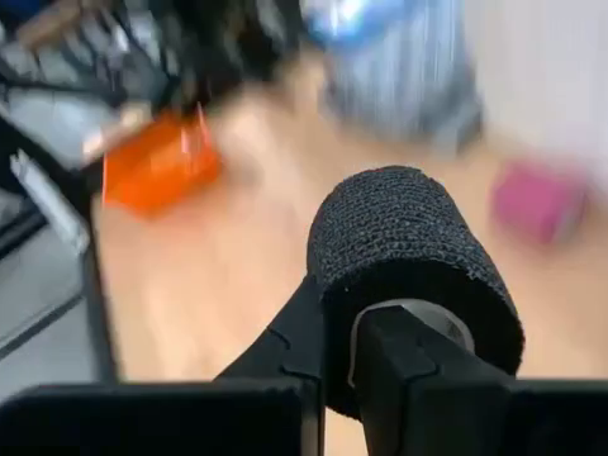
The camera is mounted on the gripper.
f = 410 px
Find the depth of the surface at (x=153, y=133). (Unit: cm)
56.9
Find the depth of the surface at (x=465, y=298). (Unit: cm)
8.4
Find the depth of the black roll at (x=411, y=255). (Unit: cm)
8.3
Find the depth of the surface at (x=327, y=186). (Unit: cm)
44.6
Find the depth of the surface at (x=272, y=153). (Unit: cm)
51.9
Find the depth of the surface at (x=594, y=145). (Unit: cm)
28.2
How far back from the lens is the surface at (x=133, y=371)? (Unit: cm)
40.3
